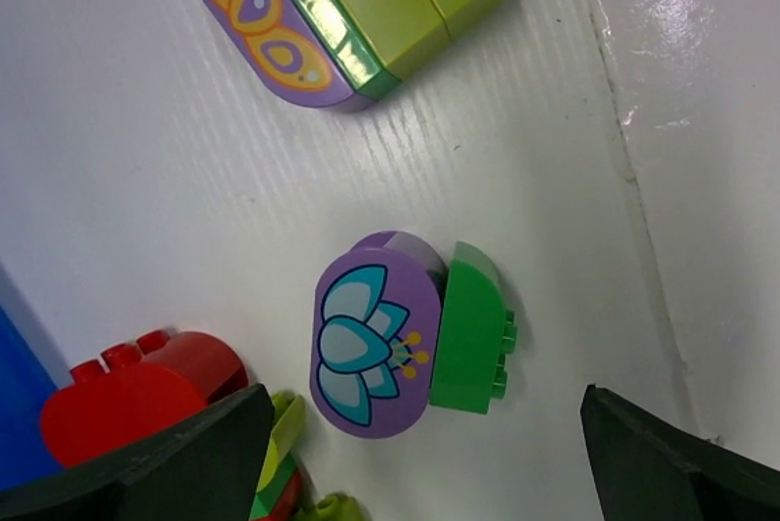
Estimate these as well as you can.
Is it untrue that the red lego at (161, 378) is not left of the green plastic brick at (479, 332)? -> yes
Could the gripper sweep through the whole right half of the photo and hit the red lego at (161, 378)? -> no
